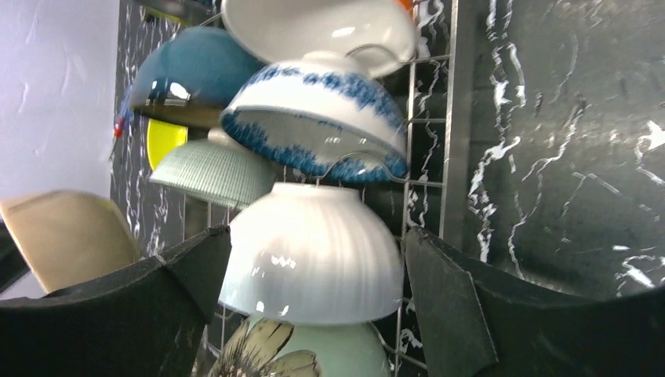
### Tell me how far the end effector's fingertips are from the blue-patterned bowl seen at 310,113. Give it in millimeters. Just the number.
55

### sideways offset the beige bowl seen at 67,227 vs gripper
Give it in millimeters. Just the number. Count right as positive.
-187

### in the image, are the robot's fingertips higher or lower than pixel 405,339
higher

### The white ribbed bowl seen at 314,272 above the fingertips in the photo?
no

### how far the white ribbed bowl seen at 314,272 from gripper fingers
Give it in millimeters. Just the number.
25

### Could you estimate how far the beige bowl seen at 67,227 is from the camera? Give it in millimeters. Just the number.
248

